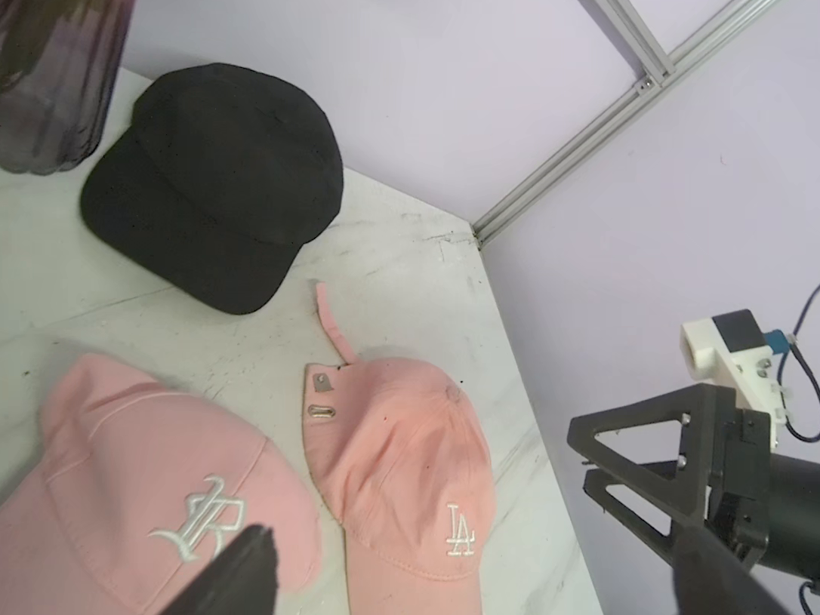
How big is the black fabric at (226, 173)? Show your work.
True span: about 22.2 cm
Edges: (160, 275), (286, 82)
Span in pixels = sqrt((286 - 160)^2 + (275 - 82)^2) = 230 px
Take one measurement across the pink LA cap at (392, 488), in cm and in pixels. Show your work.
True span: about 14.4 cm
Edges: (329, 506), (490, 463)
Span in pixels = sqrt((490 - 329)^2 + (506 - 463)^2) = 167 px
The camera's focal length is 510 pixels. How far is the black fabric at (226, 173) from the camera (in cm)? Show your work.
Depth = focal length * true span / span in pixels = 510 * 22.2 / 230 = 49.2 cm
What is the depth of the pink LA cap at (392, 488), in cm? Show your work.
Depth = focal length * true span / span in pixels = 510 * 14.4 / 167 = 44.0 cm
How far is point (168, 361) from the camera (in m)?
0.395
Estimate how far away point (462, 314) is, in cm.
73.6
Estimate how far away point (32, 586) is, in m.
0.254
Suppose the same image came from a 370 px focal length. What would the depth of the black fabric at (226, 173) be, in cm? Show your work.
Depth = focal length * true span / span in pixels = 370 * 22.2 / 230 = 35.7 cm
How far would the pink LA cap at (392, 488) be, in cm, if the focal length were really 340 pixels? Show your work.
Depth = focal length * true span / span in pixels = 340 * 14.4 / 167 = 29.3 cm
